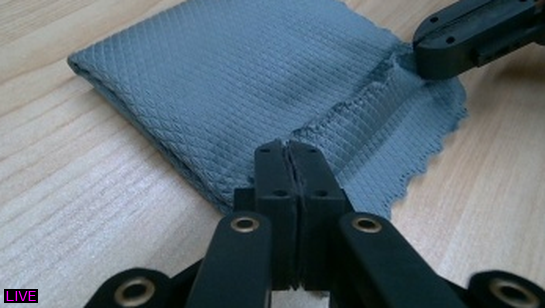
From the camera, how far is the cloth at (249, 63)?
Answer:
12.7 cm
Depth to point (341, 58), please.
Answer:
14.6 cm
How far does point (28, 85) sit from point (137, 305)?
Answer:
10.7 cm
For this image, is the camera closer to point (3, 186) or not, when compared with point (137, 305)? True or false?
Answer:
false
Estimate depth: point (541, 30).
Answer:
13.1 cm
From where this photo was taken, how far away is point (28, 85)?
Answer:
12.0 cm
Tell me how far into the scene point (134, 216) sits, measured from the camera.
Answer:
10.5 cm
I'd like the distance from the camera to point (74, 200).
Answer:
10.3 cm
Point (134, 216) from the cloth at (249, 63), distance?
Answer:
6.7 cm
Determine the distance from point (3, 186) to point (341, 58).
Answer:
13.2 cm
